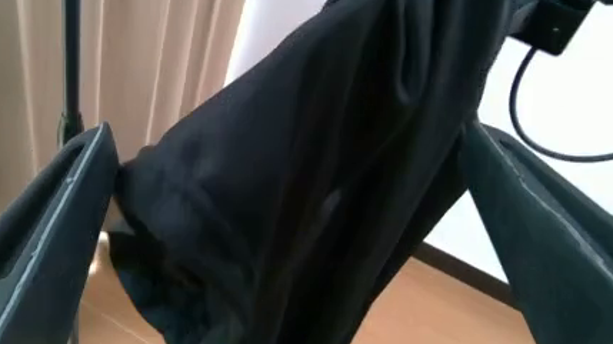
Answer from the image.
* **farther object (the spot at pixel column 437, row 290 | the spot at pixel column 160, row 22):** The spot at pixel column 437, row 290.
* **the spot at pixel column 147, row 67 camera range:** 102.3 centimetres.
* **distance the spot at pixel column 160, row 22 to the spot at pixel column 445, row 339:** 124.9 centimetres.
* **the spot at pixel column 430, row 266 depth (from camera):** 173.7 centimetres.
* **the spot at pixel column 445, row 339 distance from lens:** 150.9 centimetres.
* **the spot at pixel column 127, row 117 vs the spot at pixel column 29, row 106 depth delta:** 29.2 centimetres.
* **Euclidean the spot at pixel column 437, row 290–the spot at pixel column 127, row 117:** 118.0 centimetres.
